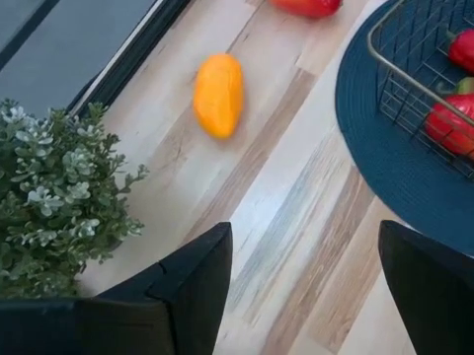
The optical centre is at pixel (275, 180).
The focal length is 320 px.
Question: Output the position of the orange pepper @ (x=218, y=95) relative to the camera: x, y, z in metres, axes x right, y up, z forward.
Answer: -0.065, 0.098, 0.366

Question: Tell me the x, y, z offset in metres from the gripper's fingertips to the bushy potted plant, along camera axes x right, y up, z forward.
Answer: -0.173, -0.010, 0.115

